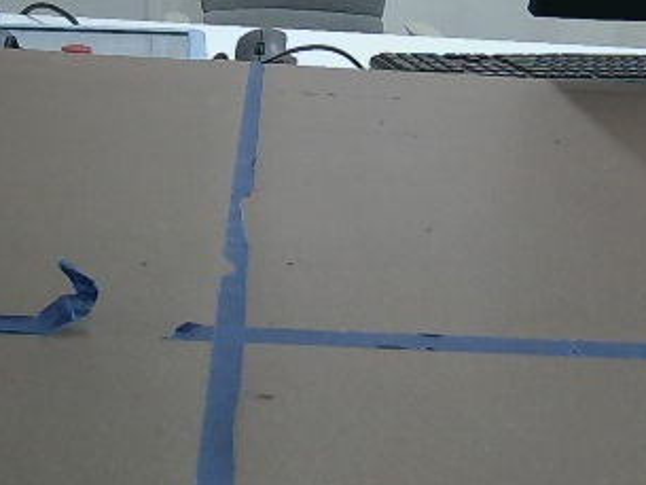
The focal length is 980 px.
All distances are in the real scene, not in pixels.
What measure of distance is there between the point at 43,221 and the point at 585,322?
0.216 metres

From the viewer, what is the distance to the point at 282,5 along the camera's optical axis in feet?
7.145

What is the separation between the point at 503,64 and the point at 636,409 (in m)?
0.891

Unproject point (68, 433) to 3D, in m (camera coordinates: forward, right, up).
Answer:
(0.265, -0.069, -0.052)

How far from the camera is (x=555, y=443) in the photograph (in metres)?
0.278

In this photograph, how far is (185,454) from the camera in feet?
0.853

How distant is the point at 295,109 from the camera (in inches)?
23.07

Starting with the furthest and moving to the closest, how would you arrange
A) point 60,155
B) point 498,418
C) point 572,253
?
point 60,155 → point 572,253 → point 498,418

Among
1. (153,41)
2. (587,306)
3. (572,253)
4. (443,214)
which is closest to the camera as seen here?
(587,306)

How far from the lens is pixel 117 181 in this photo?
17.62 inches

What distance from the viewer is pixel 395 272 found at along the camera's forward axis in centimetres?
37.8

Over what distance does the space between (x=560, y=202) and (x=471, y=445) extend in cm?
22.0

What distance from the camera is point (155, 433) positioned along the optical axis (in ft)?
0.880

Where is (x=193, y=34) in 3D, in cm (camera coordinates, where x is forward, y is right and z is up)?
(110.1, -14.6, 23.5)

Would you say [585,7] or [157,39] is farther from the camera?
[157,39]

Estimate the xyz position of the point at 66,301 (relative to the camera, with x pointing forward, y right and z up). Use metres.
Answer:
(0.322, -0.085, -0.020)

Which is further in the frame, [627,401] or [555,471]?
[627,401]

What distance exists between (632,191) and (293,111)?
20.1 centimetres

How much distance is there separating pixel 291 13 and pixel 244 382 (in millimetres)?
1948

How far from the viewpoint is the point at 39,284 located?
0.346m

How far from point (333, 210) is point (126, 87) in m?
0.230

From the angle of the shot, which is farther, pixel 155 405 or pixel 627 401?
pixel 627 401

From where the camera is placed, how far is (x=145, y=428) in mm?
269
